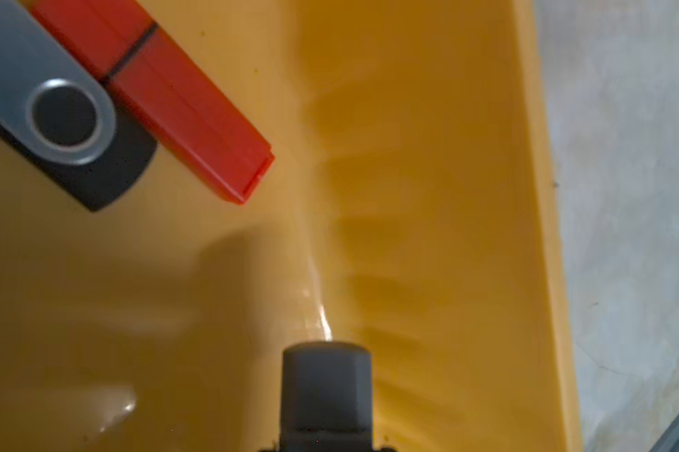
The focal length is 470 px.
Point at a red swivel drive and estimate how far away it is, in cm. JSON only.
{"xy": [88, 11], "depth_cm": 8.9}
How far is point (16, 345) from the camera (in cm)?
9.1
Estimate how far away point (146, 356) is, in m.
0.105
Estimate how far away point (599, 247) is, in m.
0.239
